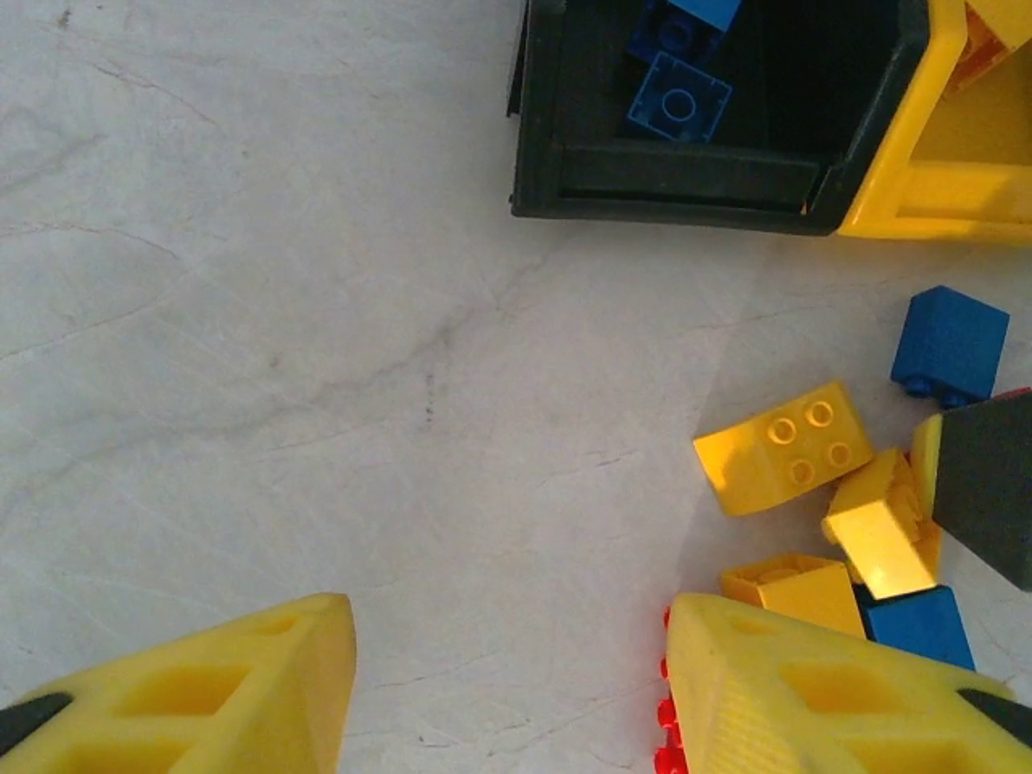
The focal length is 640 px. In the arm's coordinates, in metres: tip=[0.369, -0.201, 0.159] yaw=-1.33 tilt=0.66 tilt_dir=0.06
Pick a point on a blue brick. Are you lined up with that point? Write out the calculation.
Blue brick: at (923, 624)
Where the gripper would land, going straight down: (455, 561)
Error right in the picture ≈ 0.154 m
Error up in the picture ≈ -0.021 m
Picture right, in the arm's axes = (cos(yaw), sin(yaw)) = (cos(-1.33), sin(-1.33)) = (0.238, -0.971)
Picture up, in the arm's axes = (-sin(yaw), cos(yaw)) = (0.971, 0.238)
Move = error right × picture right + error up × picture up = 0.154 × (0.238, -0.971) + (-0.021) × (0.971, 0.238) = (0.016, -0.155) m
New position = tip + move = (0.369, -0.201) + (0.016, -0.155) = (0.385, -0.356) m
Distance to move = √(0.016² + (-0.155)²) = 0.156 m
Lined up (within 0.02 m)? 0.156 ≥ 0.02, so no
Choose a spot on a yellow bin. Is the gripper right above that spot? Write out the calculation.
Yellow bin: at (952, 170)
Where the gripper would land, going straight down: (455, 561)
Error right in the picture ≈ 0.168 m
Error up in the picture ≈ 0.132 m
Picture right, in the arm's axes = (cos(yaw), sin(yaw)) = (cos(-1.33), sin(-1.33)) = (0.238, -0.971)
Picture up, in the arm's axes = (-sin(yaw), cos(yaw)) = (0.971, 0.238)
Move = error right × picture right + error up × picture up = 0.168 × (0.238, -0.971) + 0.132 × (0.971, 0.238) = (0.168, -0.132) m
New position = tip + move = (0.369, -0.201) + (0.168, -0.132) = (0.537, -0.333) m
Distance to move = √(0.168² + (-0.132)²) = 0.214 m
Lined up (within 0.02 m)? 0.214 ≥ 0.02, so no
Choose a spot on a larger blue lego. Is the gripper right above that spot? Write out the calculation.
Larger blue lego: at (686, 31)
Where the gripper would land, going straight down: (455, 561)
Error right in the picture ≈ 0.084 m
Error up in the picture ≈ 0.197 m
Picture right, in the arm's axes = (cos(yaw), sin(yaw)) = (cos(-1.33), sin(-1.33)) = (0.238, -0.971)
Picture up, in the arm's axes = (-sin(yaw), cos(yaw)) = (0.971, 0.238)
Move = error right × picture right + error up × picture up = 0.084 × (0.238, -0.971) + 0.197 × (0.971, 0.238) = (0.211, -0.035) m
New position = tip + move = (0.369, -0.201) + (0.211, -0.035) = (0.580, -0.236) m
Distance to move = √(0.211² + (-0.035)²) = 0.214 m
Lined up (within 0.02 m)? 0.214 ≥ 0.02, so no
